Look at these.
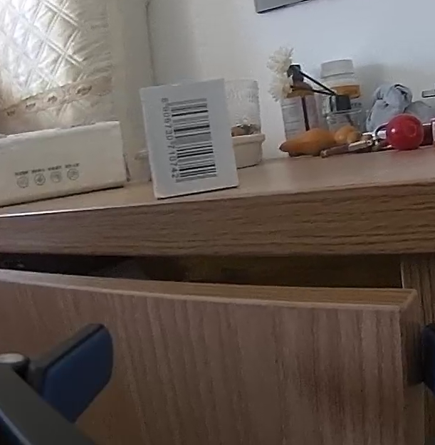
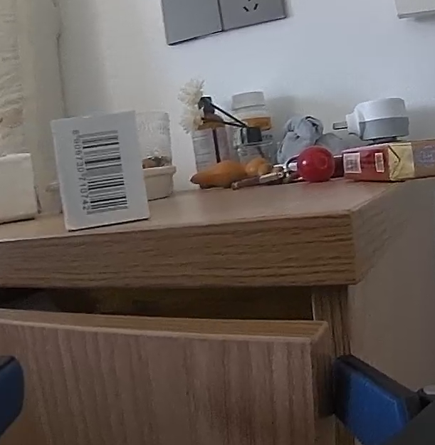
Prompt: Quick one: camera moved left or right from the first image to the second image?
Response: Right

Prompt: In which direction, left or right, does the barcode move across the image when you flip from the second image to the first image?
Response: Right

